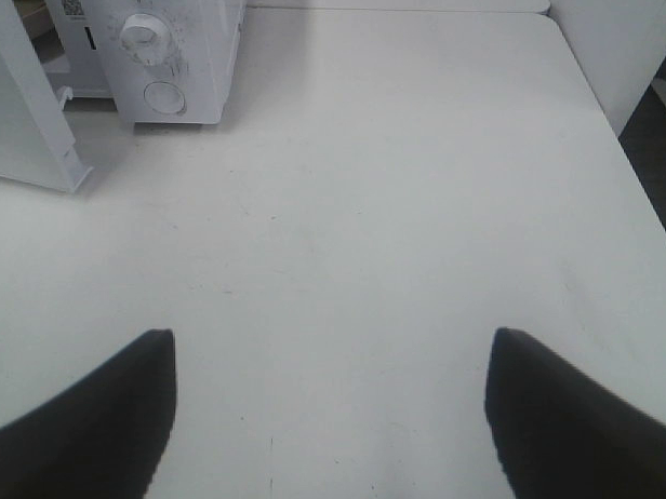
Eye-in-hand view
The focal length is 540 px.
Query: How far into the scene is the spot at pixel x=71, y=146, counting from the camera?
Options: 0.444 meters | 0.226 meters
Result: 0.444 meters
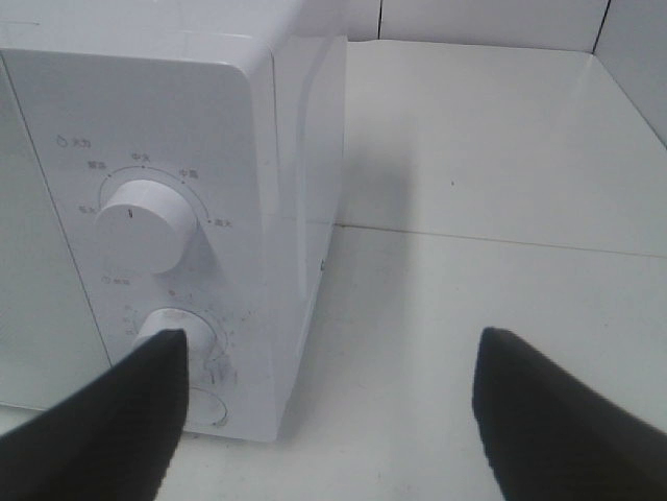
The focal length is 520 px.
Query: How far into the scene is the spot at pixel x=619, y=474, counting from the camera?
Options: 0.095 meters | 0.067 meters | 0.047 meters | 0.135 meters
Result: 0.067 meters
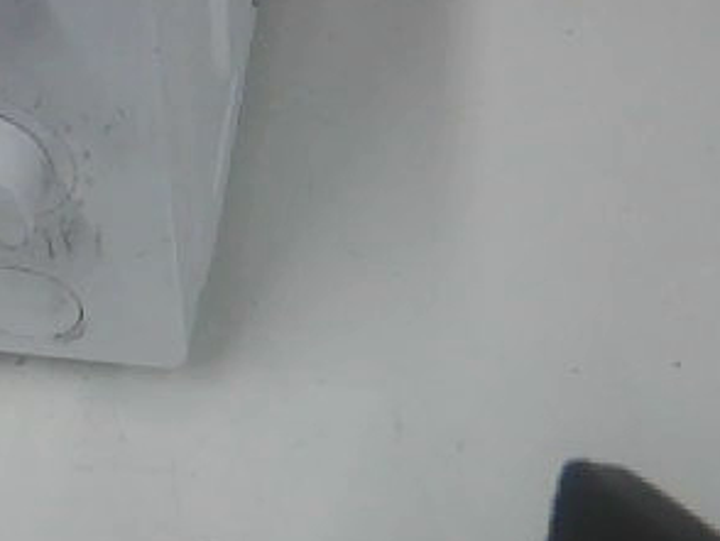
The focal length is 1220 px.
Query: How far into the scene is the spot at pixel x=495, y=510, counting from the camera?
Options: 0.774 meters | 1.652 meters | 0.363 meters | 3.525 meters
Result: 0.363 meters
